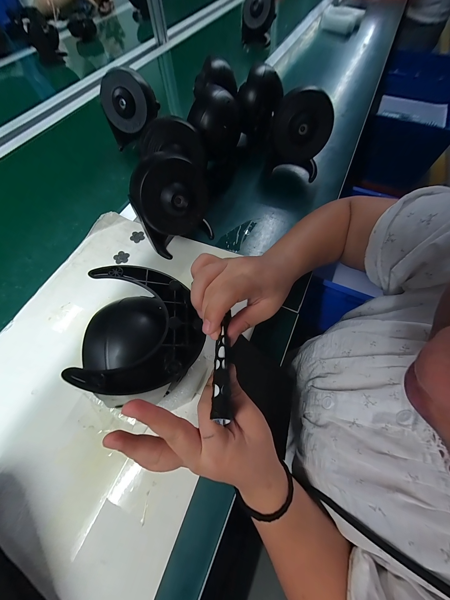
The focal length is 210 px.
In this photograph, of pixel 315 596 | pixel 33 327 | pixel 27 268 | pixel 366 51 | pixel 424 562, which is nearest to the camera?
pixel 424 562

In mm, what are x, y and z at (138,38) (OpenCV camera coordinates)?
(-441, -1337, 1097)

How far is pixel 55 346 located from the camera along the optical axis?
0.311 metres

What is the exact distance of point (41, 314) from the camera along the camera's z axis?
33.4 cm

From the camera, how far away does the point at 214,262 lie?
20.1 cm

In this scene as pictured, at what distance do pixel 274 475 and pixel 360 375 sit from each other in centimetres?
12.6

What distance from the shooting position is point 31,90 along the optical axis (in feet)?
4.913

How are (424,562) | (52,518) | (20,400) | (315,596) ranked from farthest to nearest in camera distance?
(20,400) > (52,518) > (315,596) > (424,562)

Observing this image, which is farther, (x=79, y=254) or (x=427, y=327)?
(x=79, y=254)

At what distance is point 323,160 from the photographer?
1.624ft

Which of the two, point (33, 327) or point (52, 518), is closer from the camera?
point (52, 518)

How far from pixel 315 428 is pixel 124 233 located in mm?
429

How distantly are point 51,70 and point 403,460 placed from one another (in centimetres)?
156.7

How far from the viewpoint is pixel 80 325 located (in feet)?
1.066

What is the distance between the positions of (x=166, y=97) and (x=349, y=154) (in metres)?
0.971

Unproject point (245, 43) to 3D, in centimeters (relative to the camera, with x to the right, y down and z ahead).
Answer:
(8.1, -102.6, 85.9)

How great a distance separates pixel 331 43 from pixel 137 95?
98.9cm

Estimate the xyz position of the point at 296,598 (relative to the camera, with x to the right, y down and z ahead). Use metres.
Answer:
(0.066, 0.276, 0.198)

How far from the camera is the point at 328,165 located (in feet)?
1.619

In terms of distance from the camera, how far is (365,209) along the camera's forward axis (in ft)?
0.987

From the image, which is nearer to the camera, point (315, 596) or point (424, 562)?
point (424, 562)

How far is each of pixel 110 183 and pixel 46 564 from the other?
58.9cm

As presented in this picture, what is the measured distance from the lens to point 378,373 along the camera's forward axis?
208mm
